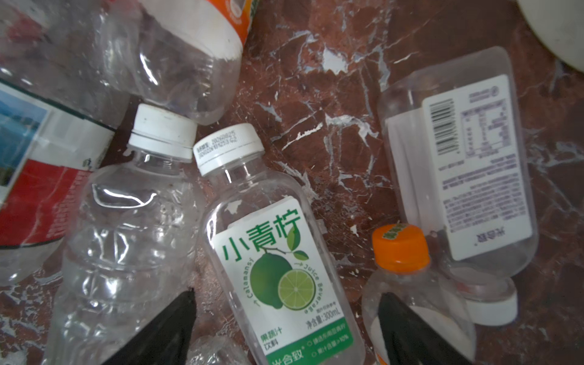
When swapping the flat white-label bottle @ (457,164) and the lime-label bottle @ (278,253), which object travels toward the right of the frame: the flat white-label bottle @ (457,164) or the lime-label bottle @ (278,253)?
The lime-label bottle.

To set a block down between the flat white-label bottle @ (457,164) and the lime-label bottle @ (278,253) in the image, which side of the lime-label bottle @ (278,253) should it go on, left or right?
Right.

